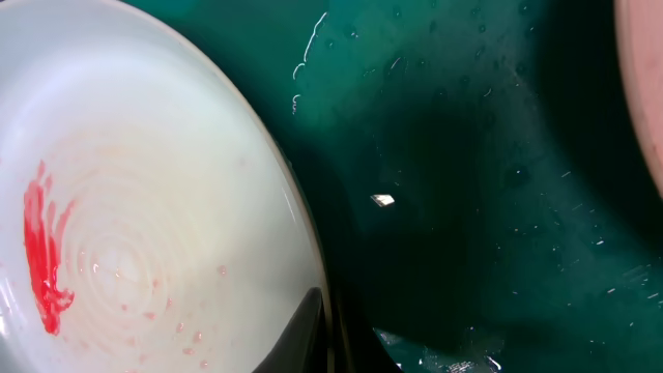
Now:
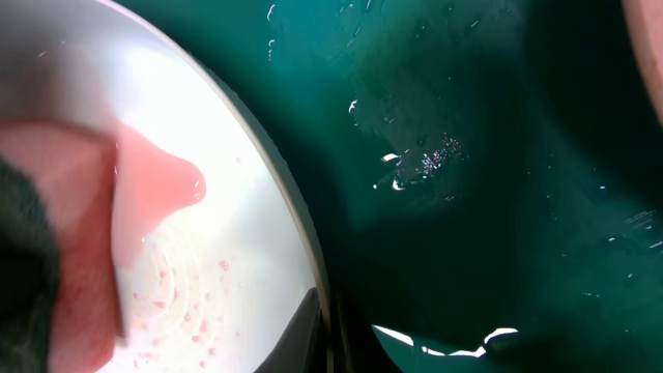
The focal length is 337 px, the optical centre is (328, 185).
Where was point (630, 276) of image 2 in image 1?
[632, 324]
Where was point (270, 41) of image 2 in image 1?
[296, 96]
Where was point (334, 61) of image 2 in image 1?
[356, 119]
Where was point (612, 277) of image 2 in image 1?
[616, 325]
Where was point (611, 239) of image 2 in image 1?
[613, 290]
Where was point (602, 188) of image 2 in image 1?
[603, 243]
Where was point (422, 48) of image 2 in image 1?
[439, 112]
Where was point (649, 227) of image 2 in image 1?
[646, 279]
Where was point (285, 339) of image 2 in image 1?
on the gripper
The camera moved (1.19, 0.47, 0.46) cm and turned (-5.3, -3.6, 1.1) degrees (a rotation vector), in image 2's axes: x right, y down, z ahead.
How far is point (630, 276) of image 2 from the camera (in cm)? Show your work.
In image 1: (632, 324)
Lens distortion: small
With the camera's turn undone = (632, 324) rotated by (5.3, 3.6, -1.1) degrees = (664, 290)
Disparity in x = 664 - 630 = 34 px
Pixels from centre = 664 - 328 = 336 px
Depth = (focal length * move right - pixels from centre * move ahead) / disparity = (337 * 1.19 - 336 * 0.46) / 34 = (401.03 - 154.56) / 34 = 246.47 / 34 = 7.2 cm
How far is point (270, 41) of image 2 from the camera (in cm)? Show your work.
In image 1: (296, 96)
Lens distortion: small
With the camera's turn undone = (296, 96) rotated by (5.3, 3.6, -1.1) degrees = (315, 63)
Disparity in x = 315 - 270 = 45 px
Pixels from centre = 315 - 328 = -13 px
Depth = (focal length * move right - pixels from centre * move ahead) / disparity = (337 * 1.19 - (-13) * 0.46) / 45 = (401.03 - (-5.98)) / 45 = 407.01 / 45 = 9.0 cm
